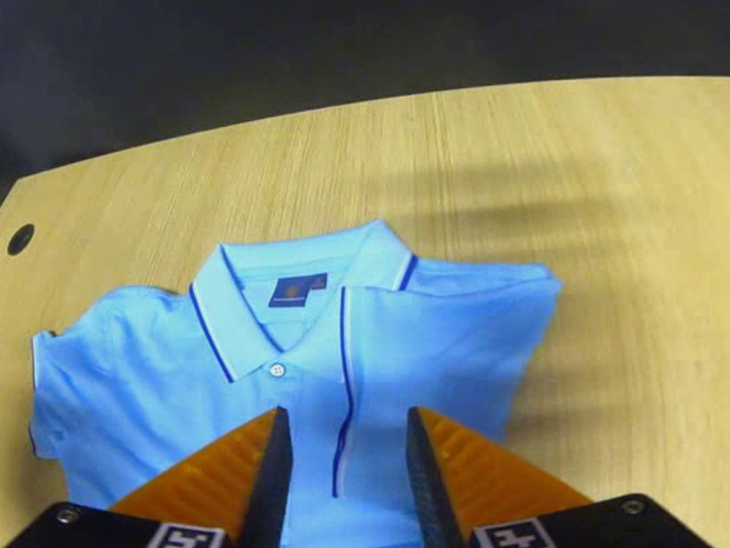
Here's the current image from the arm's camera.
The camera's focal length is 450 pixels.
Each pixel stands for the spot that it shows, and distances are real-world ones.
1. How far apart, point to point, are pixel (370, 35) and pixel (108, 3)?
About 0.228 m
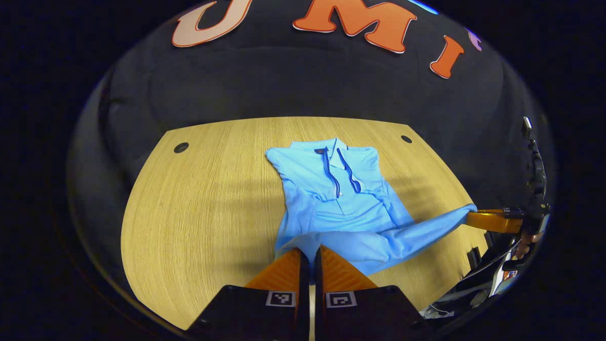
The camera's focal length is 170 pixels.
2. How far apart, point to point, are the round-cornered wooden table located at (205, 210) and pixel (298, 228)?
About 0.200 m
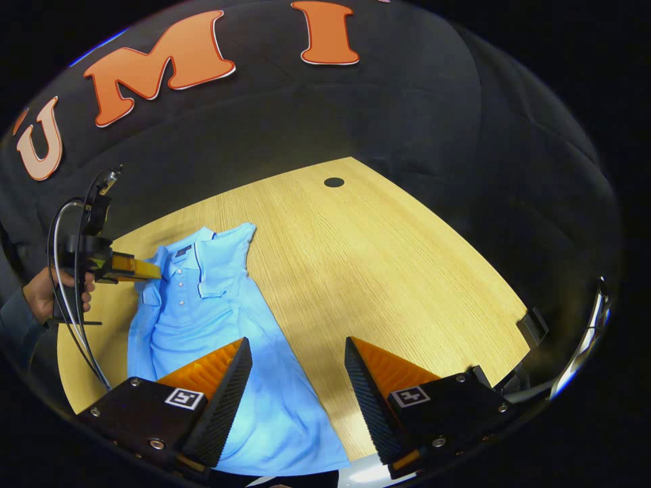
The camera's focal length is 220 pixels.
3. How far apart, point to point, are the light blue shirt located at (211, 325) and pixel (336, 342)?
About 0.181 m
